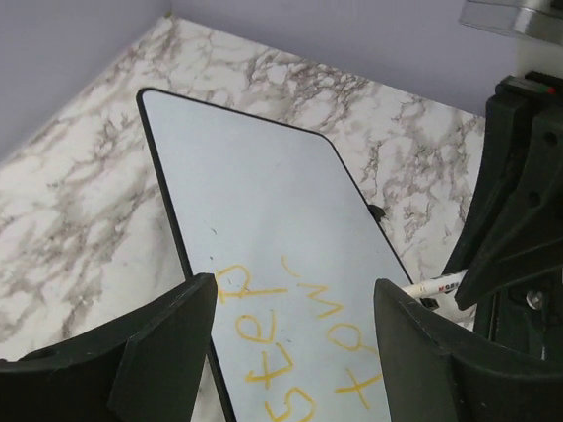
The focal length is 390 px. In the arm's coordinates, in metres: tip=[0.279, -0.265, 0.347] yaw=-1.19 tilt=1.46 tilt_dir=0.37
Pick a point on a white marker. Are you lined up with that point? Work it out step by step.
White marker: pixel (443, 284)
Where the gripper would land if lowered straight down: (280, 390)
Offset right in the image ≈ 0.094 m
Offset up in the image ≈ 0.038 m
Image right, in the arm's axes = (cos(yaw), sin(yaw)) = (cos(-1.19), sin(-1.19)) = (0.372, -0.928)
Image up, in the arm's axes = (-sin(yaw), cos(yaw)) = (0.928, 0.372)
Move = offset right · image right + offset up · image up = 0.094 · (0.372, -0.928) + 0.038 · (0.928, 0.372) = (0.070, -0.073) m
New position = tip + move = (0.279, -0.265) + (0.070, -0.073) = (0.349, -0.338) m
Distance to move = √(0.070² + (-0.073)²) = 0.101 m
Lined up (within 0.02 m)? 0.101 ≥ 0.02, so no
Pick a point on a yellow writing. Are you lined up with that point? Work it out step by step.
Yellow writing: pixel (298, 391)
Where the gripper would land if lowered straight down: (280, 390)
Offset right in the image ≈ 0.015 m
Offset up in the image ≈ 0.002 m
Image right, in the arm's axes = (cos(yaw), sin(yaw)) = (cos(-1.19), sin(-1.19)) = (0.372, -0.928)
Image up, in the arm's axes = (-sin(yaw), cos(yaw)) = (0.928, 0.372)
Move = offset right · image right + offset up · image up = 0.015 · (0.372, -0.928) + 0.002 · (0.928, 0.372) = (0.007, -0.013) m
New position = tip + move = (0.279, -0.265) + (0.007, -0.013) = (0.286, -0.278) m
Distance to move = √(0.007² + (-0.013)²) = 0.015 m
Lined up (within 0.02 m)? 0.015 < 0.02, so yes
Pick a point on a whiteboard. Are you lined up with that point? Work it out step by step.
Whiteboard: pixel (270, 215)
Where the gripper would land if lowered straight down: (280, 390)
Offset right in the image ≈ -0.016 m
Offset up in the image ≈ 0.182 m
Image right, in the arm's axes = (cos(yaw), sin(yaw)) = (cos(-1.19), sin(-1.19)) = (0.372, -0.928)
Image up, in the arm's axes = (-sin(yaw), cos(yaw)) = (0.928, 0.372)
Move = offset right · image right + offset up · image up = -0.016 · (0.372, -0.928) + 0.182 · (0.928, 0.372) = (0.163, 0.083) m
New position = tip + move = (0.279, -0.265) + (0.163, 0.083) = (0.442, -0.182) m
Distance to move = √(0.163² + 0.083²) = 0.183 m
Lined up (within 0.02 m)? 0.183 ≥ 0.02, so no
